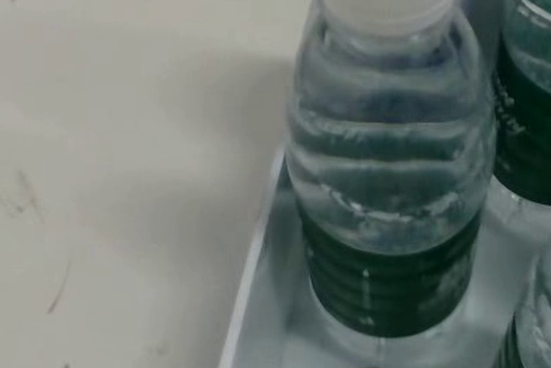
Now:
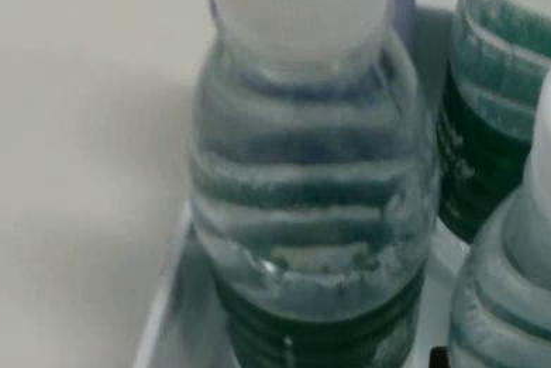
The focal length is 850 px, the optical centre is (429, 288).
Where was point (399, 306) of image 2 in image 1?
[459, 245]
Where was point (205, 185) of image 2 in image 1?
[304, 139]
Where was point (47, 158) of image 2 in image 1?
[141, 122]
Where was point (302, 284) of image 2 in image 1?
[380, 222]
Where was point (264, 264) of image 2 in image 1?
[351, 204]
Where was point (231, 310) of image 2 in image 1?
[317, 249]
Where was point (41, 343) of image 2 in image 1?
[144, 283]
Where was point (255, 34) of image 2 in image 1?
[353, 15]
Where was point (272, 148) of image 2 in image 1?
[360, 108]
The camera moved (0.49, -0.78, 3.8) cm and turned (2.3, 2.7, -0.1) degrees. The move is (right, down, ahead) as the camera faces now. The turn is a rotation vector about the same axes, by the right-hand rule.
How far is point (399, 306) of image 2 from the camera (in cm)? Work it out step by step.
Same point in image 1: (459, 245)
Lens distortion: small
Without the rotation = (459, 245) rotated by (-2.3, -2.7, 0.1) degrees = (419, 279)
Parallax in y = 279 − 306 = -27 px
Pixels from centre = 279 − 288 = -9 px
Depth = (focal length × move down − pixels from centre × move ahead) ÷ parallax = (850 × (-0.78) − (-9) × 3.8) ÷ (-27) = (-663 − (-34.2)) ÷ (-27) = -628.8 ÷ (-27) = 23.3 cm
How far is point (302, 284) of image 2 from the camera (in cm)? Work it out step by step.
Same point in image 1: (380, 222)
Lens distortion: small
Without the rotation = (380, 222) rotated by (-2.3, -2.7, 0.1) degrees = (340, 256)
Parallax in x = 340 − 302 = 38 px
Pixels from centre = 340 − 429 = -89 px
Depth = (focal length × move right − pixels from centre × move ahead) ÷ parallax = (850 × 0.49 − (-89) × 3.8) ÷ 38 = (416.5 − (-338.2)) ÷ 38 = 754.7 ÷ 38 = 19.9 cm
